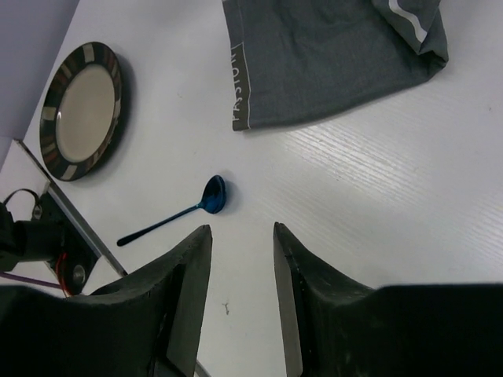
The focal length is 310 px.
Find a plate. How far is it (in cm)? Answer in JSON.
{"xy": [81, 110], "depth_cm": 50.9}
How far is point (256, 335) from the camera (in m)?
0.305
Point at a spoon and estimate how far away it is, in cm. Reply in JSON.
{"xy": [214, 198], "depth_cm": 33.6}
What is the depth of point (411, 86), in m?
0.256
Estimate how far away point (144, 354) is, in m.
0.063
